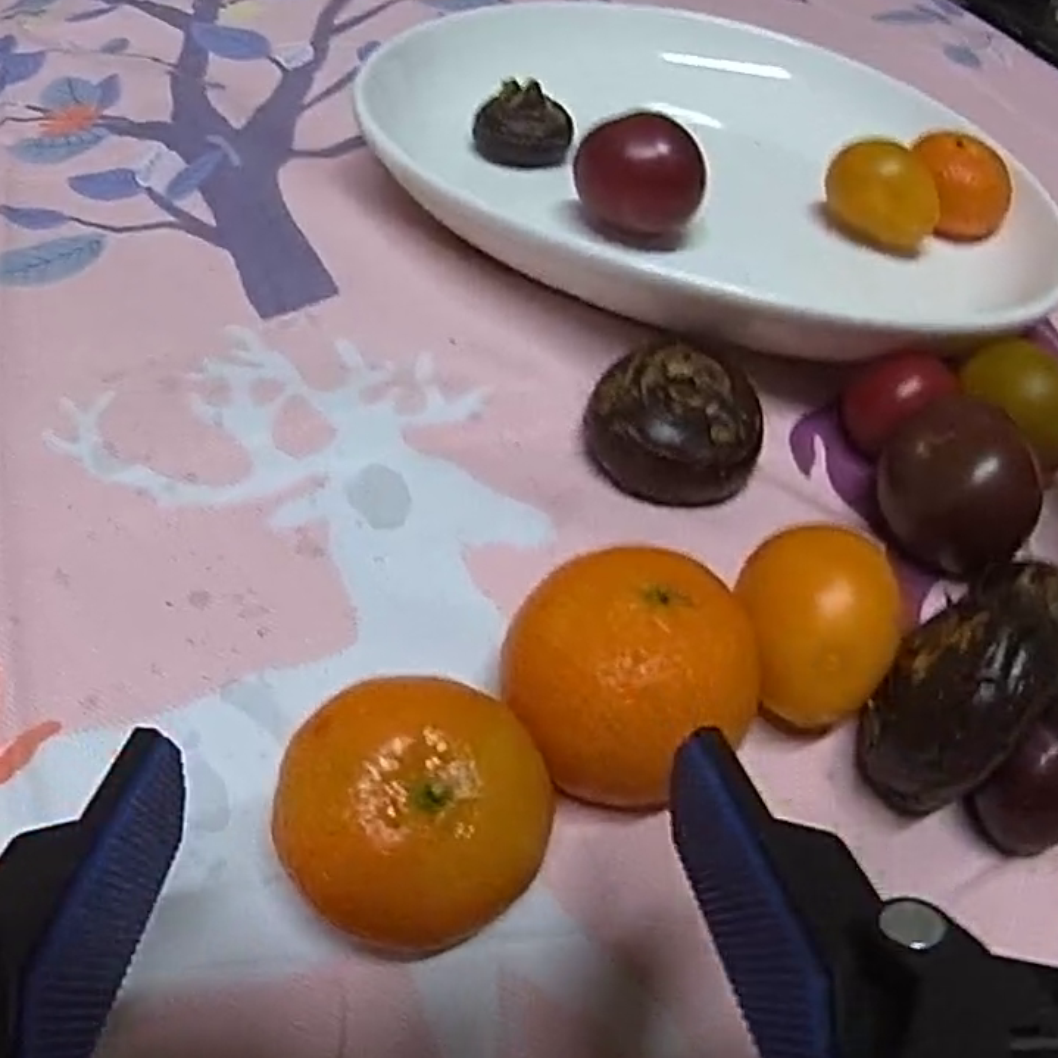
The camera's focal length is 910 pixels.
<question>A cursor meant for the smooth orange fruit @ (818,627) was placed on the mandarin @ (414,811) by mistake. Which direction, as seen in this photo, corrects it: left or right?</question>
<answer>Right</answer>
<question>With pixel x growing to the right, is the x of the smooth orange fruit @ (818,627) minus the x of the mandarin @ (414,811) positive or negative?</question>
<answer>Positive</answer>
